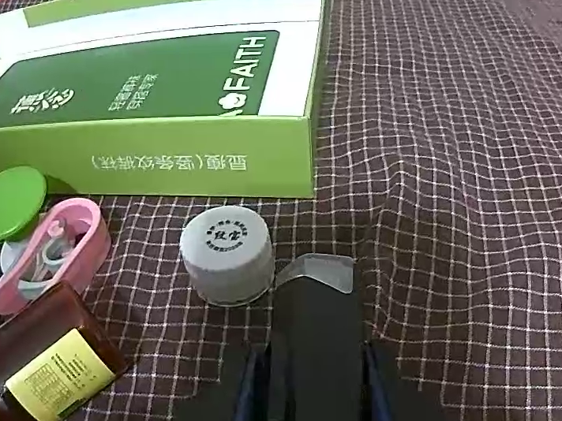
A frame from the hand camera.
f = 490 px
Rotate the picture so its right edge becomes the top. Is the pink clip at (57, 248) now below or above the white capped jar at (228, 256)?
Below.
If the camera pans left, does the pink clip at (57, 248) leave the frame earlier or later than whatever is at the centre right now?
Later.
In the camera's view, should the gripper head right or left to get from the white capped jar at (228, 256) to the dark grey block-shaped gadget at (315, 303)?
Right.
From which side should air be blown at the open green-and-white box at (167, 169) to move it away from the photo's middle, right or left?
Right.
